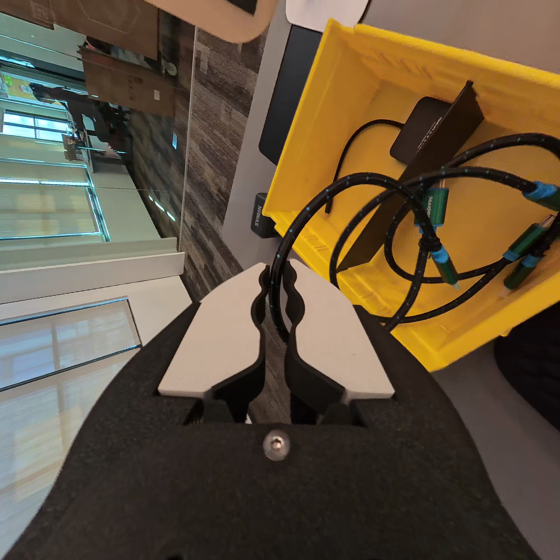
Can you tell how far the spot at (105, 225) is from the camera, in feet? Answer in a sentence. Relative to the camera, the spot at (105, 225) sits at a depth of 12.1 ft.
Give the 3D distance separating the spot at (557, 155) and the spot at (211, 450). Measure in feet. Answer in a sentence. The distance of the spot at (557, 155) from the spot at (211, 450) is about 0.8 ft.
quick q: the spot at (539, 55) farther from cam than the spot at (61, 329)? No.
